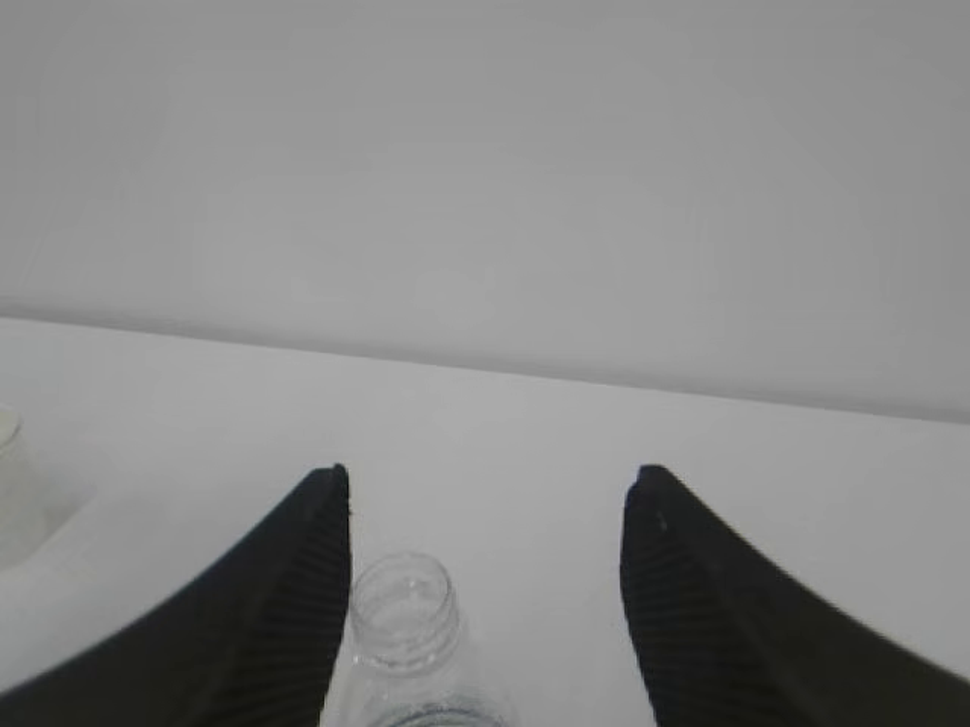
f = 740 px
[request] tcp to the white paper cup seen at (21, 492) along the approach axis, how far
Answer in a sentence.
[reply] Projected onto the approach axis, the distance from the fingertips to the white paper cup seen at (21, 492) comes to 28.0 centimetres.
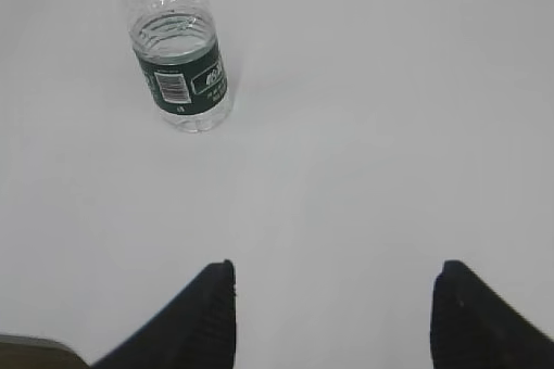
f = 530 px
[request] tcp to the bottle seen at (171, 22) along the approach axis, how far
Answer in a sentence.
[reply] Projected onto the approach axis, the distance from the fingertips to the bottle seen at (171, 22) comes to 25.2 centimetres.
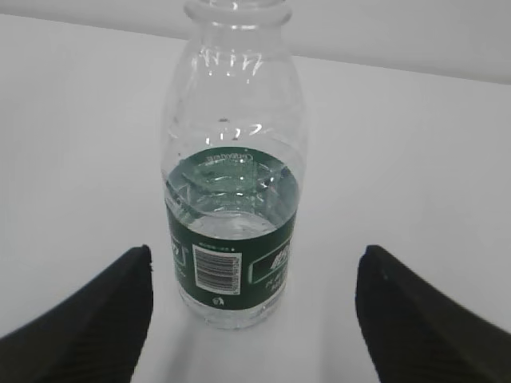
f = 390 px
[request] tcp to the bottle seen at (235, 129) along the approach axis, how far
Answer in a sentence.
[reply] Projected onto the approach axis, the distance from the fingertips to the bottle seen at (235, 129) comes to 22.4 centimetres.
